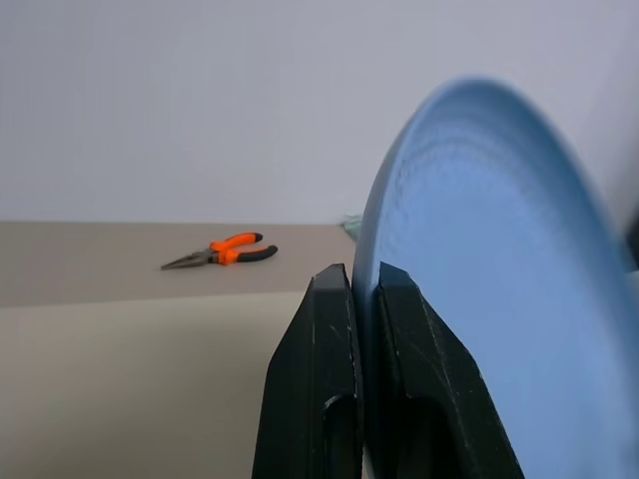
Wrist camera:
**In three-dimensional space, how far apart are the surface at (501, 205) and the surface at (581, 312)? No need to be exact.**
84 mm

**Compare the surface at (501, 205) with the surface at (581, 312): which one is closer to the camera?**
the surface at (501, 205)

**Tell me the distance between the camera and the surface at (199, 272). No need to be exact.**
479 mm

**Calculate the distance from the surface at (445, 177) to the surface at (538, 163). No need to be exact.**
78 mm

